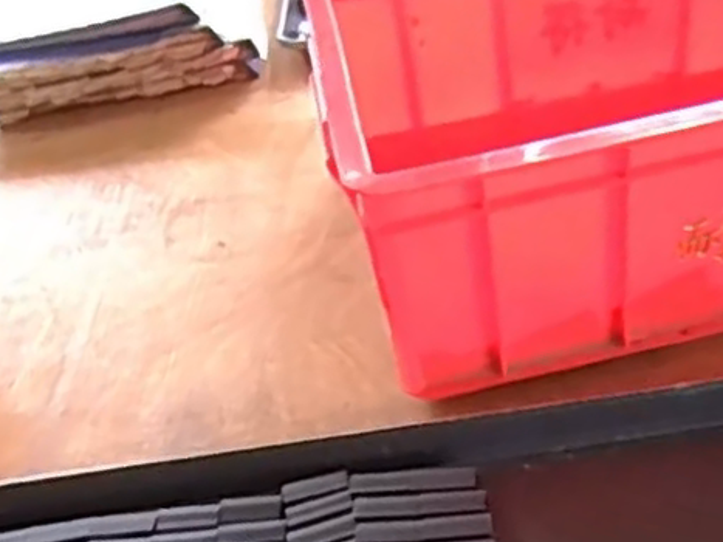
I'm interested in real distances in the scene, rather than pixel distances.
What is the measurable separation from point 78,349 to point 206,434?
126 millimetres

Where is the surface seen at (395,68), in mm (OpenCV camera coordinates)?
(26, -142, 700)

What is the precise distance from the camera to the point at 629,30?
0.70 meters

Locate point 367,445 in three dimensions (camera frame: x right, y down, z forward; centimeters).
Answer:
(0.4, 9.2, 50.6)

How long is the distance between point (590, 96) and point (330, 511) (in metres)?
0.41

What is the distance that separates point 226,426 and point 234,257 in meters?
0.16

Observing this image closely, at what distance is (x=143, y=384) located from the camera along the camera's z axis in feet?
1.95

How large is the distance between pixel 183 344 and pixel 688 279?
1.020 ft

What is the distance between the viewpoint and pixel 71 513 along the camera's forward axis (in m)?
0.50

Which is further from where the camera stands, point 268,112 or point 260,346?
point 268,112

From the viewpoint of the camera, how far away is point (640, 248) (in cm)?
48.1

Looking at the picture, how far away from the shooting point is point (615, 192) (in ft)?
1.49

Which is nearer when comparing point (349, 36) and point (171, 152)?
point (349, 36)

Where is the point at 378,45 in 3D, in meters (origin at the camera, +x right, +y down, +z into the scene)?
(0.014, -0.155, 0.687)

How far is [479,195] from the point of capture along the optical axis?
0.45 m

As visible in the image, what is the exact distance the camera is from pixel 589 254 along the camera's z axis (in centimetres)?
48.0

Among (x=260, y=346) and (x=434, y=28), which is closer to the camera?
(x=260, y=346)

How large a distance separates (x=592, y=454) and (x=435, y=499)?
8.9 cm

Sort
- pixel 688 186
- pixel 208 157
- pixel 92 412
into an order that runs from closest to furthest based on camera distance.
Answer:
1. pixel 688 186
2. pixel 92 412
3. pixel 208 157

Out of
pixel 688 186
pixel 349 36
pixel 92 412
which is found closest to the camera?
pixel 688 186

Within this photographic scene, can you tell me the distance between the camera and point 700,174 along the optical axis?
45.7 centimetres

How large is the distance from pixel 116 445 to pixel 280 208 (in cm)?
22.6

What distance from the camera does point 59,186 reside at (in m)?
0.79
